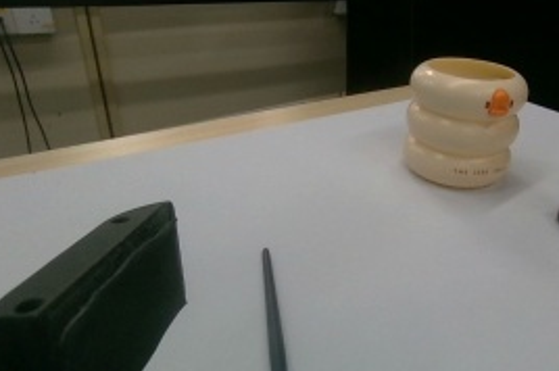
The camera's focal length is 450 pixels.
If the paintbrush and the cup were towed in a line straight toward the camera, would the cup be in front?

no

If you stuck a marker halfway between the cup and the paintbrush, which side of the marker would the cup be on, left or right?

right

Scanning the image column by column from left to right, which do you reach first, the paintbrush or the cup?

the paintbrush

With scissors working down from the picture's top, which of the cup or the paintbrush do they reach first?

the cup

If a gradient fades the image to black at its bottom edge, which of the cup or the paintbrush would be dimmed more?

the paintbrush

